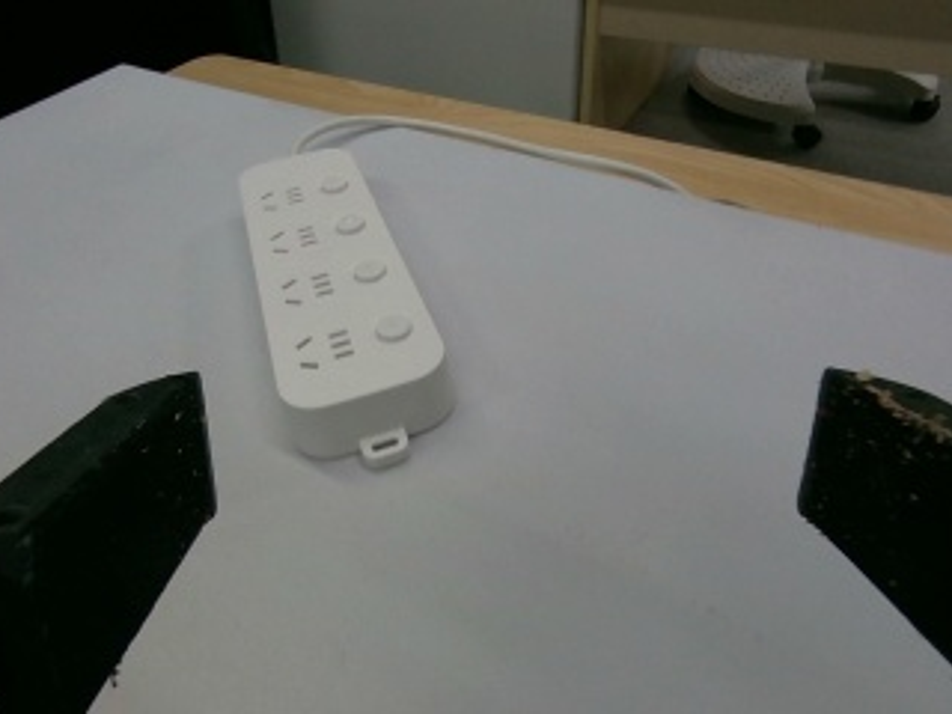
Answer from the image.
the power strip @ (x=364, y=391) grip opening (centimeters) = 6.7
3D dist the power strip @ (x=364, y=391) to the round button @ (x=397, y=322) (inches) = 1.4
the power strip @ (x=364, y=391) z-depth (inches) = 9.5
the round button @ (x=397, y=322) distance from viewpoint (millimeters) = 264
